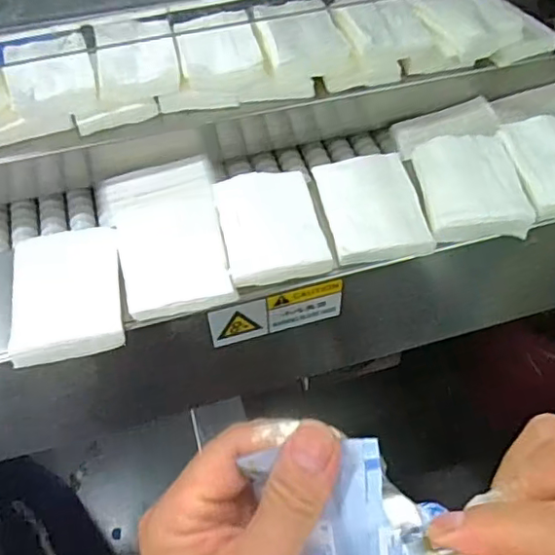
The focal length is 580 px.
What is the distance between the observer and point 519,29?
0.56 meters

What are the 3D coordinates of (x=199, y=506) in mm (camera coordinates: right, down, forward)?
(-32, 93, 237)

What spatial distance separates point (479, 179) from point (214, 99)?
0.24m

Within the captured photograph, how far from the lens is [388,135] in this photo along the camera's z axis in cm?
60.8

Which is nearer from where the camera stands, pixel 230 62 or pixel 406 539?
pixel 406 539

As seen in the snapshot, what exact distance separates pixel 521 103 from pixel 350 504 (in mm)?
516

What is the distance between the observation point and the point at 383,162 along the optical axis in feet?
1.52

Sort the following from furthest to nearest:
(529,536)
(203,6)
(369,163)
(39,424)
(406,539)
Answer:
(39,424) → (203,6) → (369,163) → (406,539) → (529,536)

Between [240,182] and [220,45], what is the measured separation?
155 mm

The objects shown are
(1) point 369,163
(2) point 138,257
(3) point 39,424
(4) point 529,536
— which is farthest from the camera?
(3) point 39,424

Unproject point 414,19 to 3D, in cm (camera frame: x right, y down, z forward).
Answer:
(13.1, -24.6, 55.9)

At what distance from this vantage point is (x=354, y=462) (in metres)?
0.24

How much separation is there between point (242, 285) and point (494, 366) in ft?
2.70

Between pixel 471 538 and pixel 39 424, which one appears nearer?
pixel 471 538

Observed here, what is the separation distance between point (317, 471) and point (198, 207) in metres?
0.26

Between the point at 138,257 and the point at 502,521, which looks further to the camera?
the point at 138,257

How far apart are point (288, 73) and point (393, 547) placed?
428mm

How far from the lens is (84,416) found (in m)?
0.96

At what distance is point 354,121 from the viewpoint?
637 mm

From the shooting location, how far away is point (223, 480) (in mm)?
245

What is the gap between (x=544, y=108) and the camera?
1.978ft

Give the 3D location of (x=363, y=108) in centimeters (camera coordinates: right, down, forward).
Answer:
(9.4, -18.4, 63.5)

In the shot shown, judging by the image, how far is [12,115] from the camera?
20.00 inches
